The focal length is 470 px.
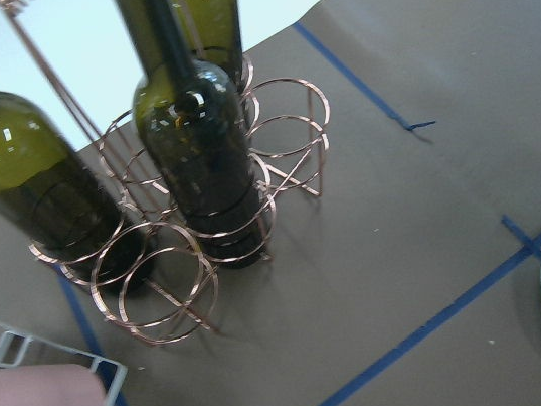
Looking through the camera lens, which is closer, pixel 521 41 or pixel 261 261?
pixel 261 261

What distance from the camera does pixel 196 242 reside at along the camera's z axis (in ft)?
1.36

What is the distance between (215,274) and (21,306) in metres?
0.19

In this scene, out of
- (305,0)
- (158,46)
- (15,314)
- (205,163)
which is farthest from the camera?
(305,0)

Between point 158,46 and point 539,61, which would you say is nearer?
point 158,46

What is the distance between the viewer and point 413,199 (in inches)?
18.55

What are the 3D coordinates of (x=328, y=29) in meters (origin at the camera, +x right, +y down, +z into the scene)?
(0.072, -0.215, 0.585)

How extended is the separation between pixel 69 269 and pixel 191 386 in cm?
14.4

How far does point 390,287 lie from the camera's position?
0.43 m

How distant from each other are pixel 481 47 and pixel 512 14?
0.07m

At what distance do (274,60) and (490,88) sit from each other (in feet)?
0.81

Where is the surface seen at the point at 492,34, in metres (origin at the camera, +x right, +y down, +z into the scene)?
(0.265, -0.201, 0.567)

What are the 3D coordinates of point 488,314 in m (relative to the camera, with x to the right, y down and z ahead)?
(0.192, 0.098, 0.416)

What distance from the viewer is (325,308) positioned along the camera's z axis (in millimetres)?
426

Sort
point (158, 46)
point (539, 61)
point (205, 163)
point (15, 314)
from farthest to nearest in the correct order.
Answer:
point (539, 61), point (15, 314), point (205, 163), point (158, 46)

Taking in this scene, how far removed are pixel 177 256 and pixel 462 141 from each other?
31.9 centimetres

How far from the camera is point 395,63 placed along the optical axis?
554 millimetres

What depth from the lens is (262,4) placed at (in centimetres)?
61.1

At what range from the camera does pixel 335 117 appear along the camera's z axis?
1.714 ft

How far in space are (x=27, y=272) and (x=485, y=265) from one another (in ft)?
1.44

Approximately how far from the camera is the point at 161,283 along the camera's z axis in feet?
1.46

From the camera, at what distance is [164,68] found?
0.26 meters
